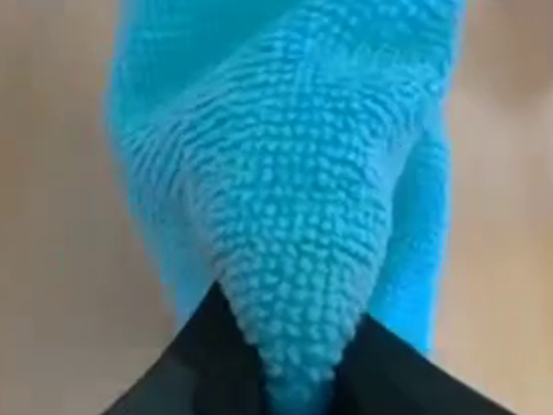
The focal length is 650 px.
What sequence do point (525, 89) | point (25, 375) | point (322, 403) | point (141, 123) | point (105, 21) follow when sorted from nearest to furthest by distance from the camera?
point (322, 403), point (141, 123), point (25, 375), point (105, 21), point (525, 89)

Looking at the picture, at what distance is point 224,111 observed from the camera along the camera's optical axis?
0.318 ft

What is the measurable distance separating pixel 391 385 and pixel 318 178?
30 mm

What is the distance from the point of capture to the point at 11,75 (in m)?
0.167

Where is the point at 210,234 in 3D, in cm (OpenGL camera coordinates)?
(-0.9, -0.4, -9.0)

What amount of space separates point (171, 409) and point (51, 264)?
0.340 ft

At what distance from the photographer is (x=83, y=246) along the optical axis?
0.539 feet

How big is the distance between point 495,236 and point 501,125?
73 mm

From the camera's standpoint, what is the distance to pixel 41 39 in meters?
0.178

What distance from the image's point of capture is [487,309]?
0.279 meters

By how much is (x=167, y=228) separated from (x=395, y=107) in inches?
1.57

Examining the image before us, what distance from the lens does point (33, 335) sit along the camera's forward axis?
0.484ft

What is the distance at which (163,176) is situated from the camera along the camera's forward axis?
104 mm

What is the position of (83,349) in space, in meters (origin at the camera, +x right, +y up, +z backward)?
(-0.047, -0.034, -0.155)

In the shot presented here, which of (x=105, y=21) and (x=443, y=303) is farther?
(x=443, y=303)

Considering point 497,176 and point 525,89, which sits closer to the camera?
point 497,176

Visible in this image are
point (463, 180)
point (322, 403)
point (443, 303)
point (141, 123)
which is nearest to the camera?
point (322, 403)

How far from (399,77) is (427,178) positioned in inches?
1.07

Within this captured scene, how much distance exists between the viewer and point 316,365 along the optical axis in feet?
0.246

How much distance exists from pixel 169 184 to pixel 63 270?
6.9 centimetres

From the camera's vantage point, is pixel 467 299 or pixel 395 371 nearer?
pixel 395 371

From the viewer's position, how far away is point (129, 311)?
0.548ft

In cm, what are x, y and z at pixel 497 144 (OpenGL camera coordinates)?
(10.7, 3.1, -33.7)
